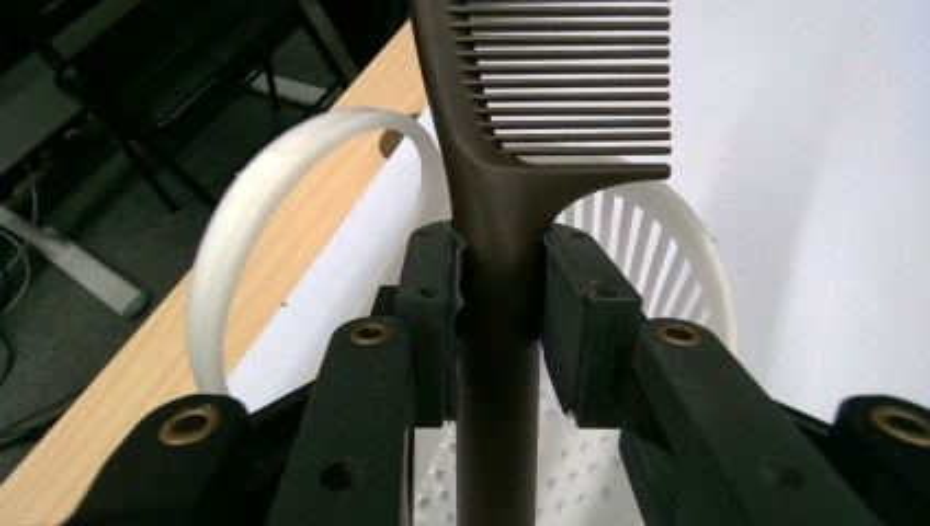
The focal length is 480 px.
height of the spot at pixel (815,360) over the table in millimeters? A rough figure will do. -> Its height is 0 mm.
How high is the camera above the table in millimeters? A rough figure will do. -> It's 205 mm up.
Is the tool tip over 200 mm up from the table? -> No.
